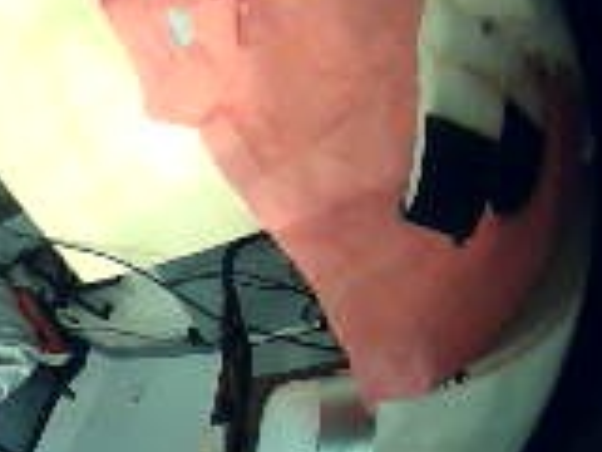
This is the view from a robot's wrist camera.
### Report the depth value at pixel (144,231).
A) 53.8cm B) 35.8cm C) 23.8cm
B

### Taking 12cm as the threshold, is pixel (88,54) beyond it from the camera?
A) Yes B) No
A

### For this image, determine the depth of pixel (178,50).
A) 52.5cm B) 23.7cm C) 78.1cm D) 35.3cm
B

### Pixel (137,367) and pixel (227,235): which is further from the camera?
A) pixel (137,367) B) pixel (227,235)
A

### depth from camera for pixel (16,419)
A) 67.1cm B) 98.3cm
A

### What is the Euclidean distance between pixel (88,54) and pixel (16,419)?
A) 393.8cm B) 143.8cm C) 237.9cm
B

